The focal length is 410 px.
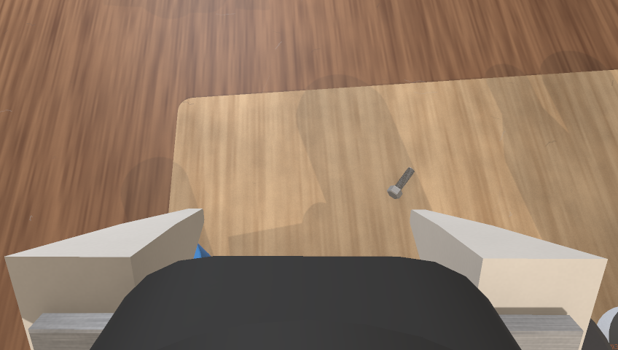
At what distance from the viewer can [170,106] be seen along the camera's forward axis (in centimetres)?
35.4

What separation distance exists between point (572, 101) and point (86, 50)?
0.430m

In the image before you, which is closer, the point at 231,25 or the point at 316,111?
the point at 316,111

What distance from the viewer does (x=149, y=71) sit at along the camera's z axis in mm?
370

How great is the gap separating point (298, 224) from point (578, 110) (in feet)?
0.810

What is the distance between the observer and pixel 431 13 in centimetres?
38.8

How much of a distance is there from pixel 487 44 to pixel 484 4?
0.048m

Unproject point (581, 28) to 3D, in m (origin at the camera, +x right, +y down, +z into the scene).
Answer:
(0.248, -0.134, 0.375)

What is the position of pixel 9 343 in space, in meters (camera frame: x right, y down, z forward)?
(-0.202, 0.113, 0.277)

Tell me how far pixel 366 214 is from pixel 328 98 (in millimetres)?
108

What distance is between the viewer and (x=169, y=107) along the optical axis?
35.3 cm

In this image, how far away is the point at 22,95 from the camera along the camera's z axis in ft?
1.194

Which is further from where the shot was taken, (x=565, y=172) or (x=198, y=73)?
(x=198, y=73)

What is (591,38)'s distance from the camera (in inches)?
14.56

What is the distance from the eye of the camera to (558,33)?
0.373 m

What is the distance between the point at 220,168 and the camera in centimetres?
32.6

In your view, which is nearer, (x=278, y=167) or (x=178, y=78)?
(x=278, y=167)
